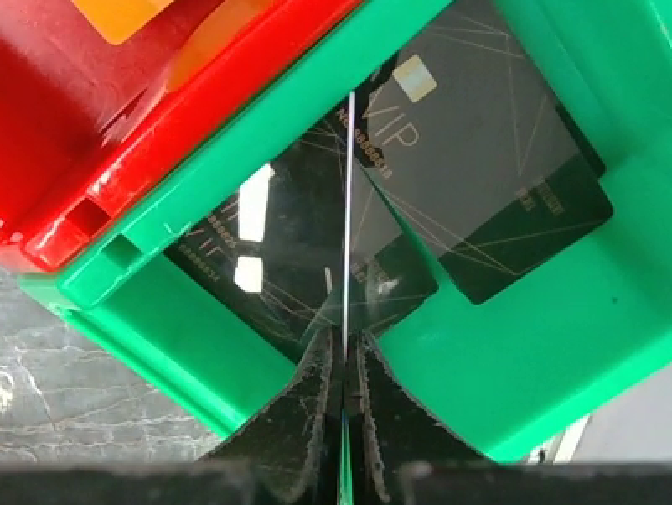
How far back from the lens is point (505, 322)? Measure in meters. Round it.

0.21 meters

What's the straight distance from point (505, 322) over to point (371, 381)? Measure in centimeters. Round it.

11 centimeters

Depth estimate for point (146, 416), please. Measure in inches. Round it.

10 inches

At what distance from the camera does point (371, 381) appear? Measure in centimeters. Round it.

11 centimeters

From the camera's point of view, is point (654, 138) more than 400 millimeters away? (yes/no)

no

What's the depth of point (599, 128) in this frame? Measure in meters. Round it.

0.21 meters

